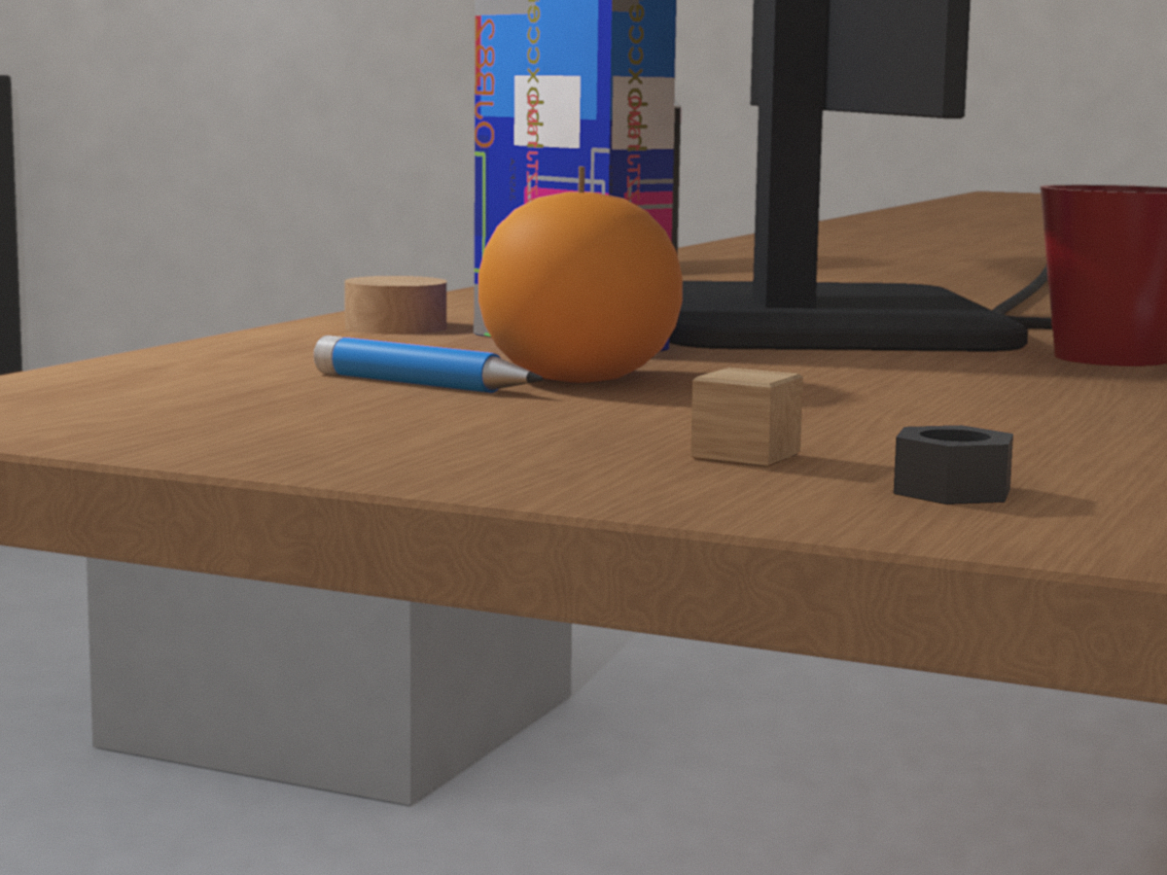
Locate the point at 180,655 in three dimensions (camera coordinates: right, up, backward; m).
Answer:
(-0.444, -0.240, -2.088)

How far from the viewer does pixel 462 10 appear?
345.7 centimetres

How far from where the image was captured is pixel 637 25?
0.81m

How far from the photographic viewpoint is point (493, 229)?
34.56 inches

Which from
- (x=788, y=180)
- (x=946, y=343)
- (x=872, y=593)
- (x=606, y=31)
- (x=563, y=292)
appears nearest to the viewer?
(x=872, y=593)

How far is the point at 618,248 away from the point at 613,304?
0.071ft

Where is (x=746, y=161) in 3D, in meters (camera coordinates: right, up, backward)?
(0.306, 0.518, -3.566)

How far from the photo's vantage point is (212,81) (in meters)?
3.43

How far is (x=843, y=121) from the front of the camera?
3573 mm

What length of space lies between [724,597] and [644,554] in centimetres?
2.5

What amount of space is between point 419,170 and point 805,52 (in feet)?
8.64

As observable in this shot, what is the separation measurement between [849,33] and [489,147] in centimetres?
17.2

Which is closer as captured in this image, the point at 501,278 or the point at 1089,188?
the point at 501,278

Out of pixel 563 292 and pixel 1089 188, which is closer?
pixel 563 292

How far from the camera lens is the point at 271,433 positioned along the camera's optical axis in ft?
2.09

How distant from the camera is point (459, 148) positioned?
350.1 centimetres

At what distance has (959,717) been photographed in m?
2.32
